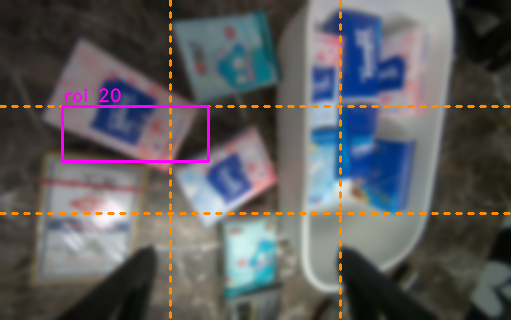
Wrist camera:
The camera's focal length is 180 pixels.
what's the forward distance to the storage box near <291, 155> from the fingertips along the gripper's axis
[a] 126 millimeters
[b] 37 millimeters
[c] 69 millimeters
c
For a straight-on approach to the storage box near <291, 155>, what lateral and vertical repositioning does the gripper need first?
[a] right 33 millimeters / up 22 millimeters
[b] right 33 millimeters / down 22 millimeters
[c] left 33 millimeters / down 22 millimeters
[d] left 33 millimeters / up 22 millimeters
a
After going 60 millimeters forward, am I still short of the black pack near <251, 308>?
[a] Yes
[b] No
b
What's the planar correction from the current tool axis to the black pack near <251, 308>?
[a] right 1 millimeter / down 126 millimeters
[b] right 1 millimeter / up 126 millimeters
a
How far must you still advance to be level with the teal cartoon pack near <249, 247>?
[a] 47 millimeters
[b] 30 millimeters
a
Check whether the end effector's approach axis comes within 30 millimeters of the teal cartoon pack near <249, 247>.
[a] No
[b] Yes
a
